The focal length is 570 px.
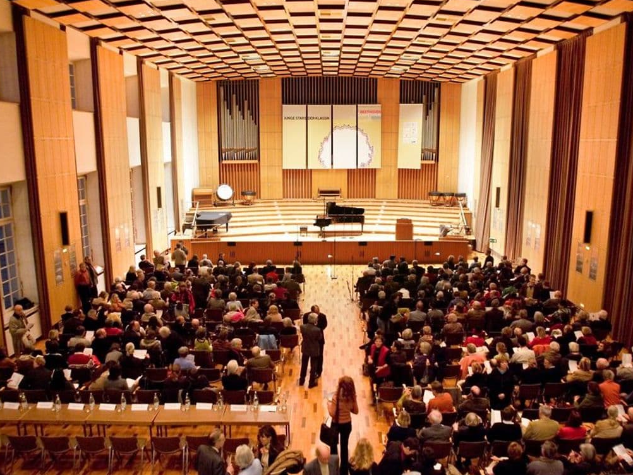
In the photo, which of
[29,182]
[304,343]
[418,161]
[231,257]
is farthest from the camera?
[418,161]

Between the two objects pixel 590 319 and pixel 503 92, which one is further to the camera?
pixel 503 92

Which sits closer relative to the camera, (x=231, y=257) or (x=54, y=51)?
(x=54, y=51)

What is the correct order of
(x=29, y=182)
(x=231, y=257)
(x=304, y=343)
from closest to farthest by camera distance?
1. (x=304, y=343)
2. (x=29, y=182)
3. (x=231, y=257)

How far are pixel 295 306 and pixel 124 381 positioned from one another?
5213mm

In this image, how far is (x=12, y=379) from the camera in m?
8.92

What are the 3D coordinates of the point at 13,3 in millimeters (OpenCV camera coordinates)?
(-6212, -4805, 11854)

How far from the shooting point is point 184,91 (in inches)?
1046

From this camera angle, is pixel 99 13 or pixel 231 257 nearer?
pixel 99 13

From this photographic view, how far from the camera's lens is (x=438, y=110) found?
2794 centimetres

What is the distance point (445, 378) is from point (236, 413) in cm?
412

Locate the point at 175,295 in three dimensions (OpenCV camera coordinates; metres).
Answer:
(-3.31, 1.38, 13.52)

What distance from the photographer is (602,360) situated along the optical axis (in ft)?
28.1

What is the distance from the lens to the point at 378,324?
11735mm

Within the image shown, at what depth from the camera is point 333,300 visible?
16.1m

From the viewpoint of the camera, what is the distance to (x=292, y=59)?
2197cm

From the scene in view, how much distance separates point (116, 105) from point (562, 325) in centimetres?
1359

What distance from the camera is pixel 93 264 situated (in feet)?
52.8

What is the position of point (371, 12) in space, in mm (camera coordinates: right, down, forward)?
(1418, -5740, 14490)

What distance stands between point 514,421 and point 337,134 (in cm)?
2227

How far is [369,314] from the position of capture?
12.6 m

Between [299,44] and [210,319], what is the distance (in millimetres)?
10496

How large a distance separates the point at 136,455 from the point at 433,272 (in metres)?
9.05
